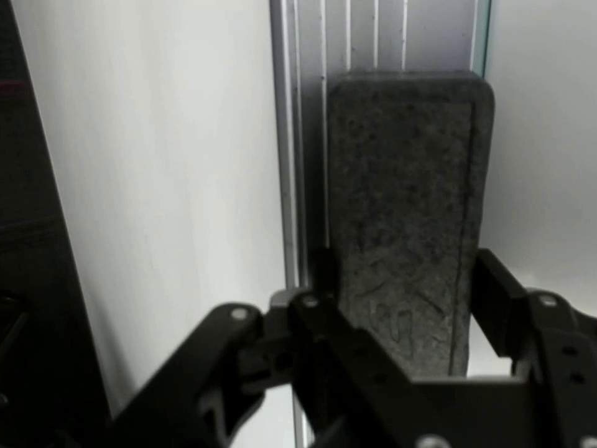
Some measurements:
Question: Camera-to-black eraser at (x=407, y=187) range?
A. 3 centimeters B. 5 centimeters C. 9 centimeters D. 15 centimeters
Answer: D

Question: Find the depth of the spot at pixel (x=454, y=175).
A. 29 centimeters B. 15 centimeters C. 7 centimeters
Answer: B

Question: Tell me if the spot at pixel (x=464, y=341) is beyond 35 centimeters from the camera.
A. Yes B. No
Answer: B

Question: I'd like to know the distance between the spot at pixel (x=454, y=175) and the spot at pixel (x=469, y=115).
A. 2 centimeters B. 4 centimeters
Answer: A

